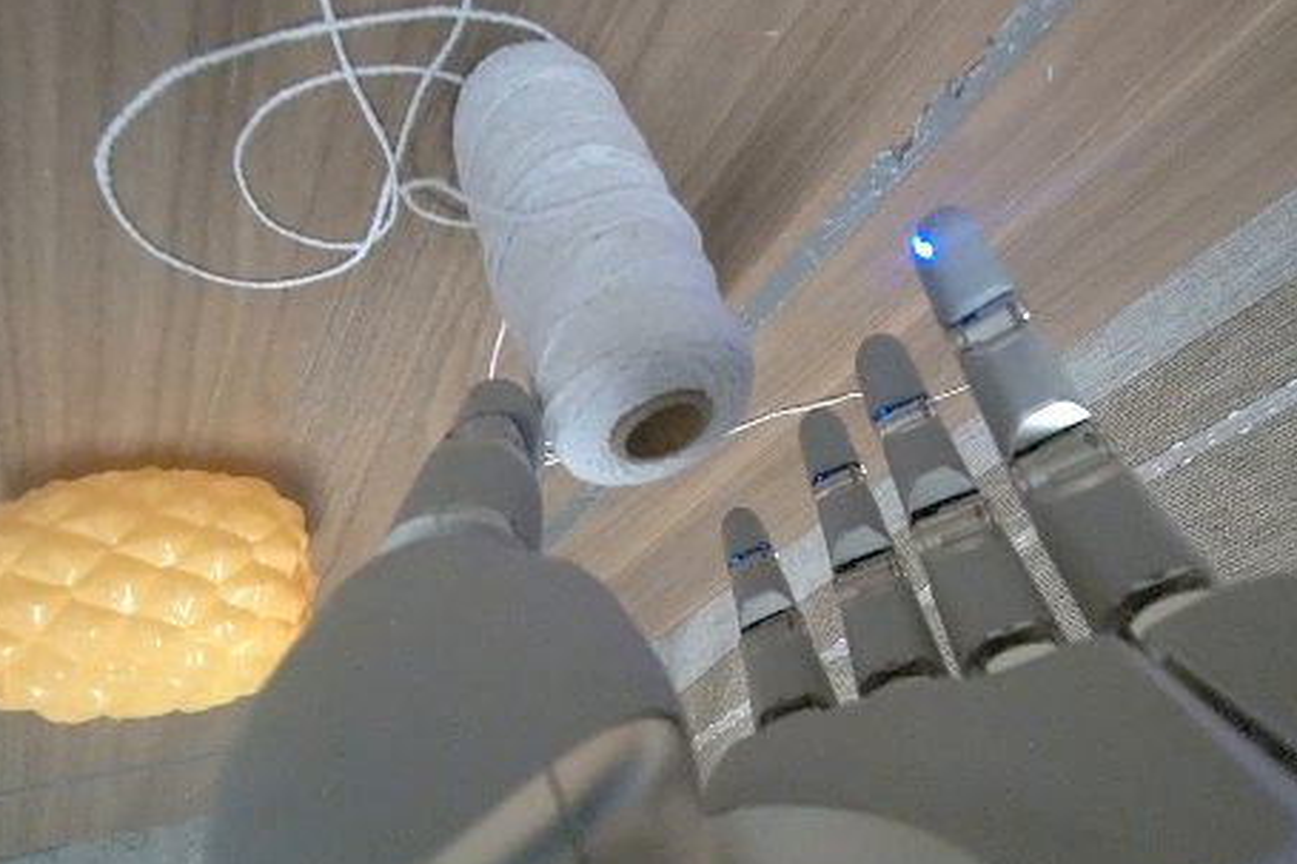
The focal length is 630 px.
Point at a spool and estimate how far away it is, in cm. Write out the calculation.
Pixel: (605, 272)
Opposite edges: (516, 43), (679, 469)
Apparent size = √((679 − 516)² + (469 − 43)²) = 456 px
Real size ≈ 10.5 cm
Depth = focal length × real size / apparent size = 630 × 10.5 / 456 = 14.5 cm
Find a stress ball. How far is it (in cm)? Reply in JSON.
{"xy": [135, 591], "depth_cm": 20.7}
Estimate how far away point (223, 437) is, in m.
0.237
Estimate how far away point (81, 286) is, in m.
0.175
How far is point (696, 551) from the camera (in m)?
0.505
